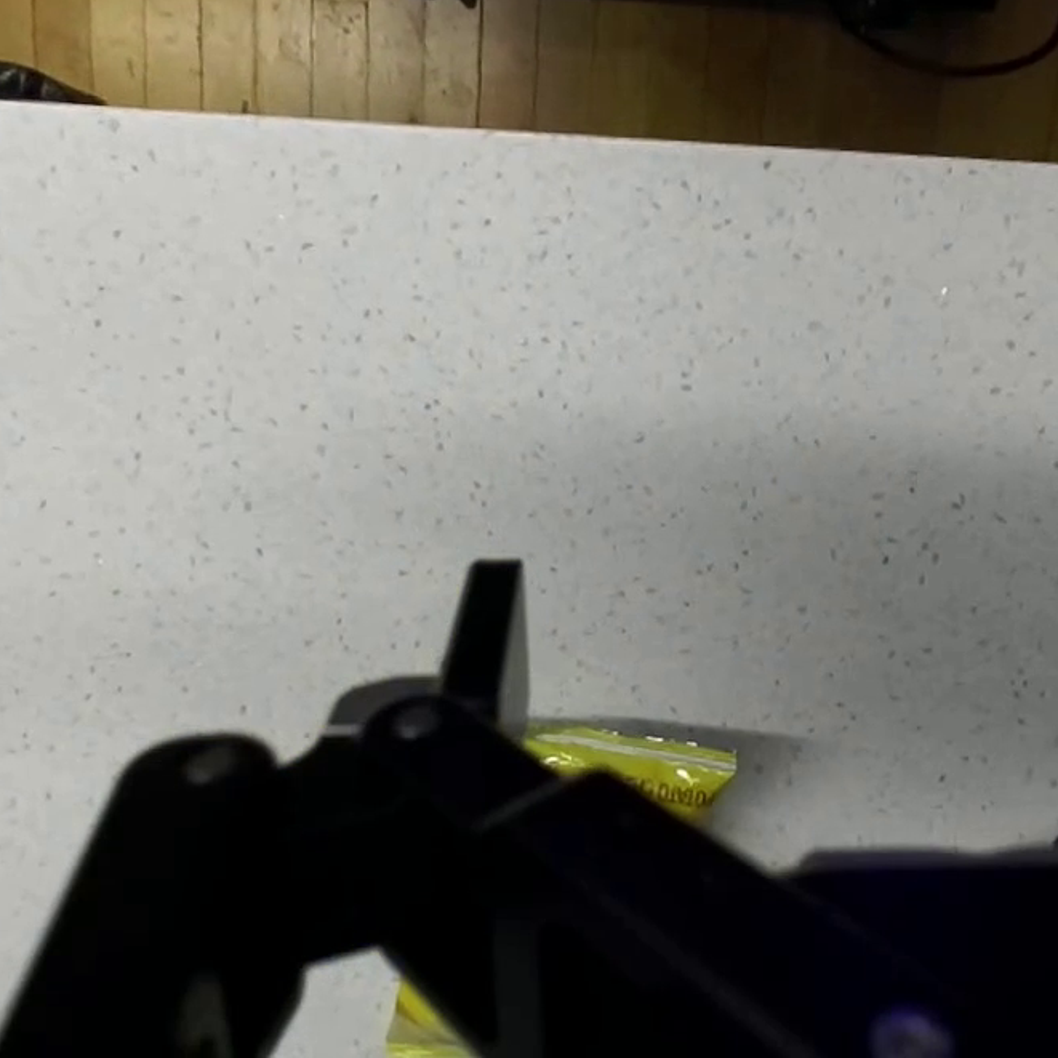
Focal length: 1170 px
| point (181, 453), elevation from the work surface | 0 centimetres |
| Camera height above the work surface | 39 centimetres |
